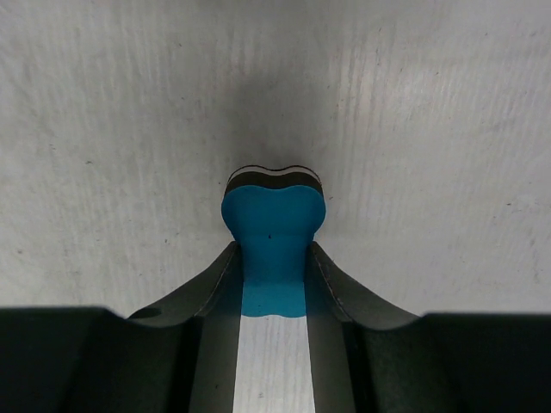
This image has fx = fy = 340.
Looking through the camera, the spot at pixel x=136, y=246 is about 169 mm away.
The spot at pixel x=452, y=257 lies at roughly 166 mm from the camera.
The actual distance between the spot at pixel x=57, y=68 and the spot at pixel x=136, y=246 is close to 85 mm.
Measured from the camera, the spot at pixel x=155, y=52 is 130 mm away.
